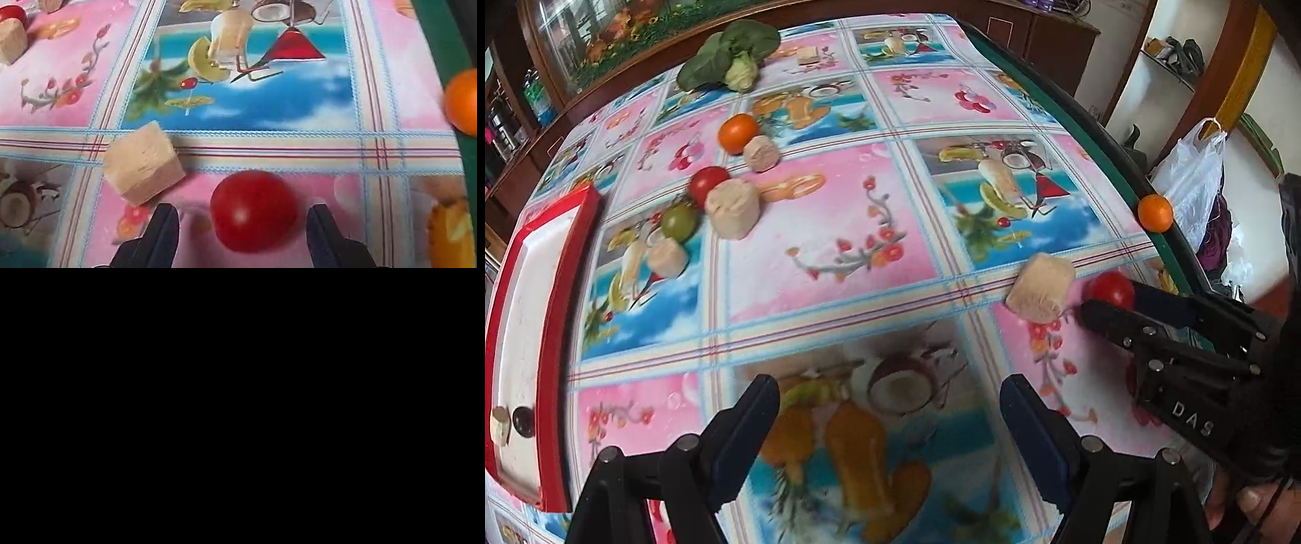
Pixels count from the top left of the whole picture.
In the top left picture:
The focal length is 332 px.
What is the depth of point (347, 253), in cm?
8.7
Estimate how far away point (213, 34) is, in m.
0.198
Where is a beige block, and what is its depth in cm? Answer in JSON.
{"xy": [144, 170], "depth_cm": 12.5}
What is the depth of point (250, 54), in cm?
18.4
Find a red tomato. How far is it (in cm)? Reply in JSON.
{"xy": [253, 218], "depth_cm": 11.0}
